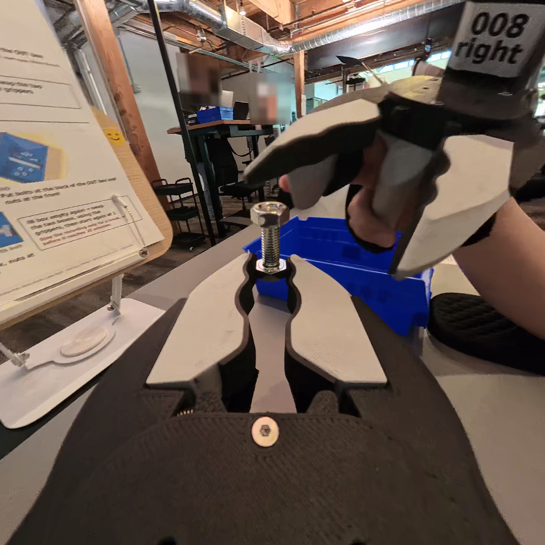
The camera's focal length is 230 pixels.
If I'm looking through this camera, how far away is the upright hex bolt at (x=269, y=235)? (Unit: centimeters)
About 11.4 cm
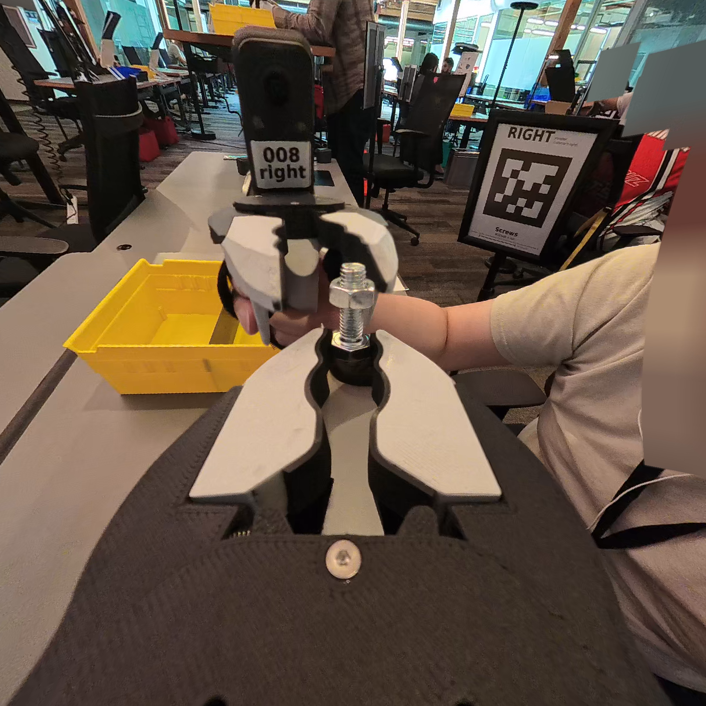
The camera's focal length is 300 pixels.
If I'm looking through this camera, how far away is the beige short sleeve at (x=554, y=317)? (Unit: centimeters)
About 34.0 cm
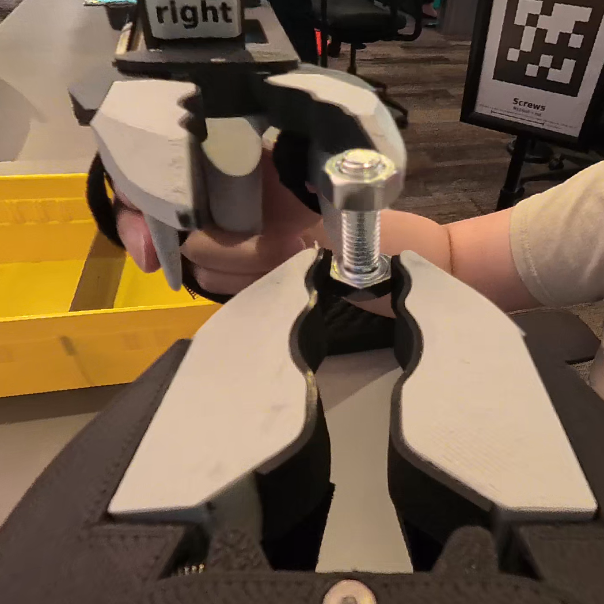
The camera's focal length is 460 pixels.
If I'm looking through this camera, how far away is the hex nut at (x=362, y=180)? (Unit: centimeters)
About 10.2 cm
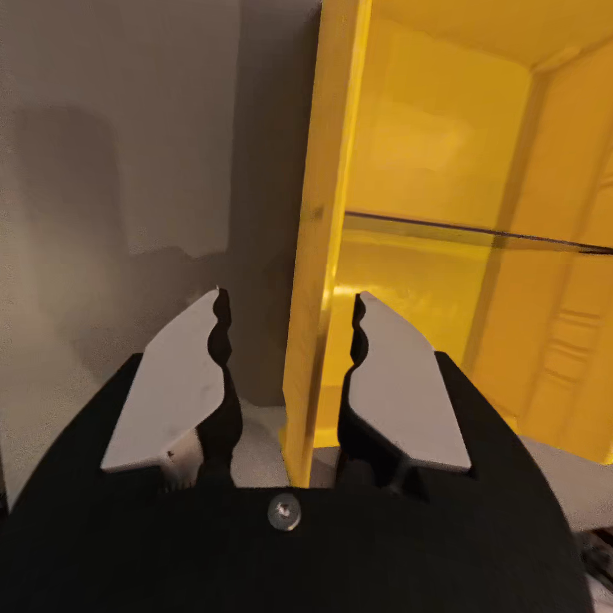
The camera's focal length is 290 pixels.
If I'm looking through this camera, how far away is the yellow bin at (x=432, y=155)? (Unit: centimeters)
About 22.2 cm
